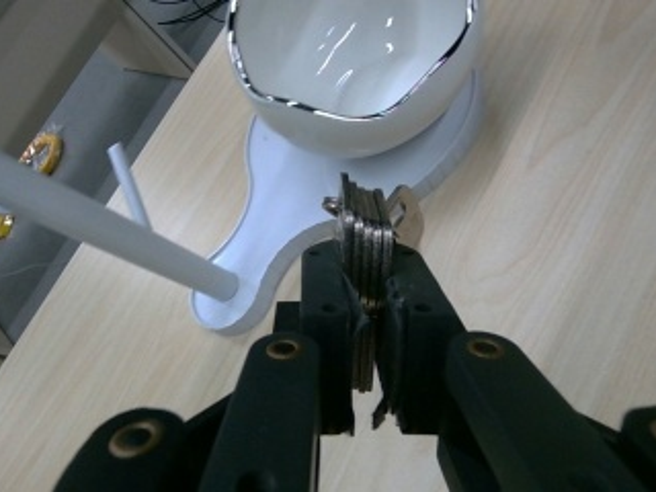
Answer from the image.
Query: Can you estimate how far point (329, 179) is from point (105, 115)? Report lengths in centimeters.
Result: 206.0 centimeters
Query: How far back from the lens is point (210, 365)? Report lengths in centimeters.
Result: 28.9 centimeters
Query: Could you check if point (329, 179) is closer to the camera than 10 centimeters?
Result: No
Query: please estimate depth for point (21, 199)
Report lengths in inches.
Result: 7.0 inches
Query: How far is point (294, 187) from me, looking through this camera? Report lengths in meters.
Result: 0.300 meters
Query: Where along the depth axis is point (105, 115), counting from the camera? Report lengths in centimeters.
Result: 199.7 centimeters
